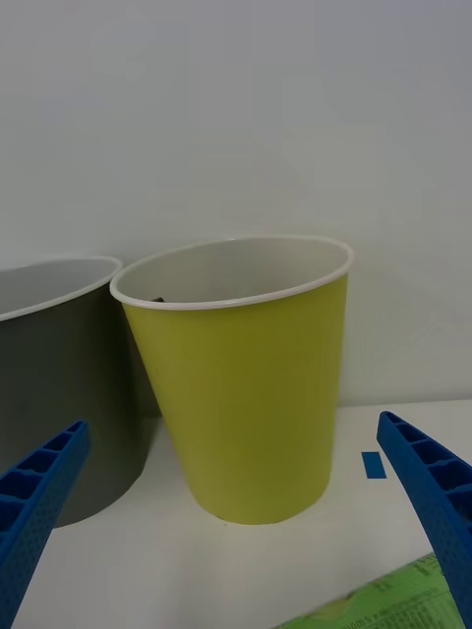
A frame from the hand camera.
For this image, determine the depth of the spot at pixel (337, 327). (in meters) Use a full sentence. The spot at pixel (337, 327) sits 0.295m from the camera.
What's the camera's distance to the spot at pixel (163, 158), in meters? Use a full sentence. The spot at pixel (163, 158) is at a depth of 0.405m.
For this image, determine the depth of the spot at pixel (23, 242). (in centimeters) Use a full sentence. Relative to the camera, the spot at pixel (23, 242) sits at a depth of 44.8cm.
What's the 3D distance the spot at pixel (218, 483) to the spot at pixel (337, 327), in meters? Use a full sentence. A straight line from the spot at pixel (218, 483) to the spot at pixel (337, 327) would be 0.172m long.
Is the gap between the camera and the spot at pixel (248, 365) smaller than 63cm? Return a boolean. true
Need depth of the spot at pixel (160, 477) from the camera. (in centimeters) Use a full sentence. From the viewpoint of this photo, the spot at pixel (160, 477) is 42.5cm away.
